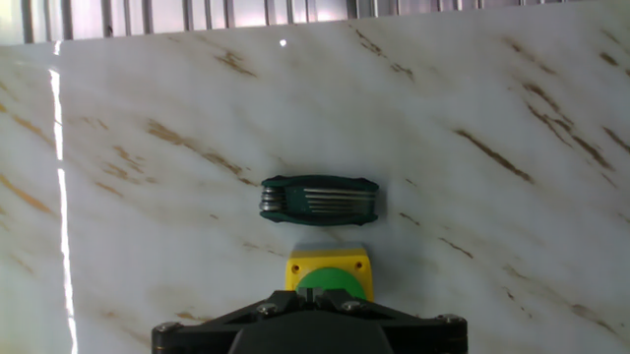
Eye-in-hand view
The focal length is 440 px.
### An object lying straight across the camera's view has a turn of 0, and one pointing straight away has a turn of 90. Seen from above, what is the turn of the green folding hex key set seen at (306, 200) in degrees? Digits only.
0

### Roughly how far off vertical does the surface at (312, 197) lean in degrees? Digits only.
82

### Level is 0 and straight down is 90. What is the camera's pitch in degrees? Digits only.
88

